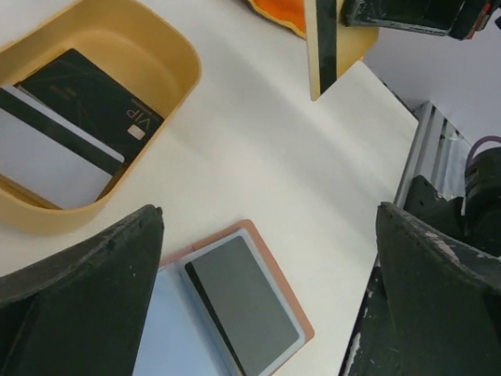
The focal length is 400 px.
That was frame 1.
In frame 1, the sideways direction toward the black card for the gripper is left.
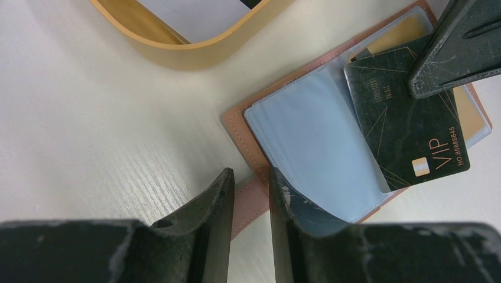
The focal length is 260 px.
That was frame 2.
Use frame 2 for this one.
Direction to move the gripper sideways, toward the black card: right.
